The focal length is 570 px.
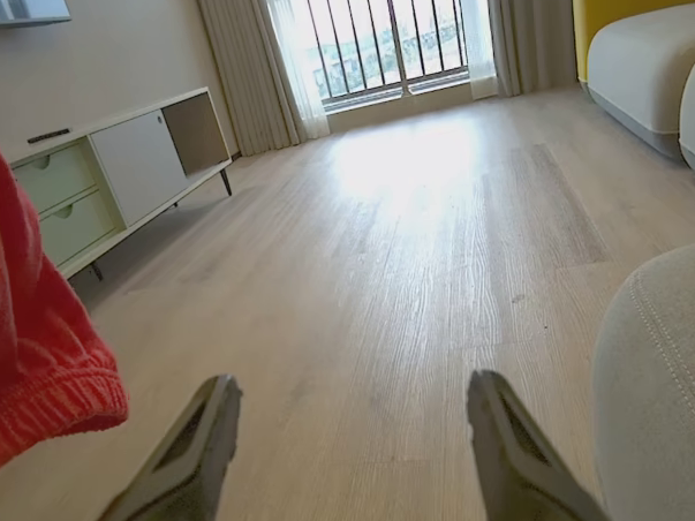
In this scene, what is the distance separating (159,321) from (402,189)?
1004 mm

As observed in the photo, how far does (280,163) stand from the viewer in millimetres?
3197

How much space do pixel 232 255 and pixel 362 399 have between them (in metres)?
1.052

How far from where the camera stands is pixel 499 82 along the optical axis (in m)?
3.449

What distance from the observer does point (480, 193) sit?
1855mm

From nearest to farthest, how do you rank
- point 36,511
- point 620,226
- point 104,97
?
point 36,511 < point 620,226 < point 104,97

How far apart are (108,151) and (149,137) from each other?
0.269m

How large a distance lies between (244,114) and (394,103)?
3.091 feet

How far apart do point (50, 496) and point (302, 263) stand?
905mm

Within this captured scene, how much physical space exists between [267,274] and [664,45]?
4.158 ft

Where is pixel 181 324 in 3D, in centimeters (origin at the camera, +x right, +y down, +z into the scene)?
(-43.4, 17.0, 148.9)

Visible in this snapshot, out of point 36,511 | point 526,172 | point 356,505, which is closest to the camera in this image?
point 356,505

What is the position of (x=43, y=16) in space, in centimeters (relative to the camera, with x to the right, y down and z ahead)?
(-111.4, -89.1, 213.1)

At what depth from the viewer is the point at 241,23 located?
136.08 inches

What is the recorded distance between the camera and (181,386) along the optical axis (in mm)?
1177

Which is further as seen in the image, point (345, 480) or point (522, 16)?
point (522, 16)

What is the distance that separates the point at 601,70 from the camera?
2.277 meters

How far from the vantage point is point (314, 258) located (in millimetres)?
1688

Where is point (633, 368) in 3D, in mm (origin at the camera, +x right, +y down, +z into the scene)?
(226, 86, 446)

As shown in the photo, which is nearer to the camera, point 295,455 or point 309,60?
point 295,455

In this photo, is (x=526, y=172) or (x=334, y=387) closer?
(x=334, y=387)

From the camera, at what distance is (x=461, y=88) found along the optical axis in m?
3.512

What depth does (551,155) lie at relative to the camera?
6.708 feet
